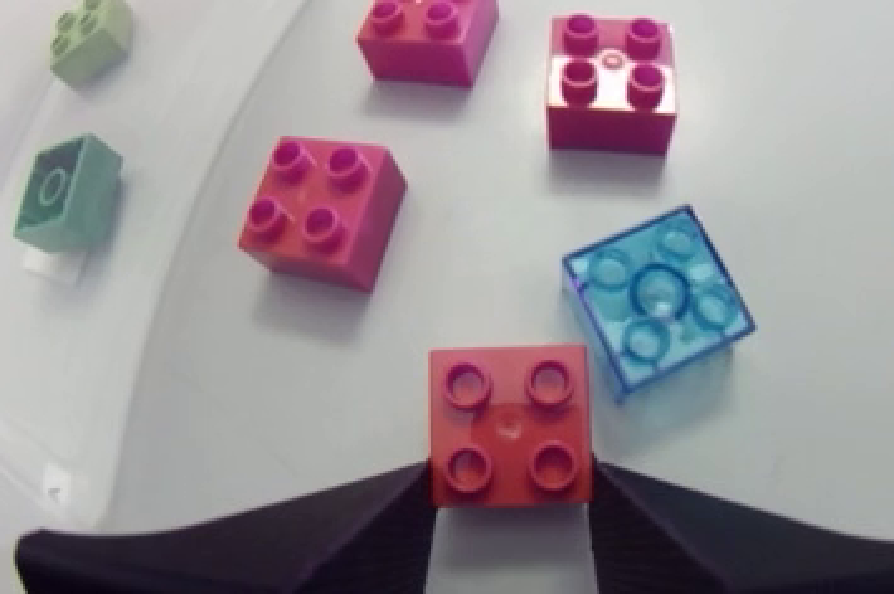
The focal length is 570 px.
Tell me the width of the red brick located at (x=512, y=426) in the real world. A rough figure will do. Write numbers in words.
thirty millimetres
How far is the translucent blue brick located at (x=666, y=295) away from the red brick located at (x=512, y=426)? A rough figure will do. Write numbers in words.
forty-one millimetres
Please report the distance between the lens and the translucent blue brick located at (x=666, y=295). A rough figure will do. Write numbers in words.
one hundred fifteen millimetres
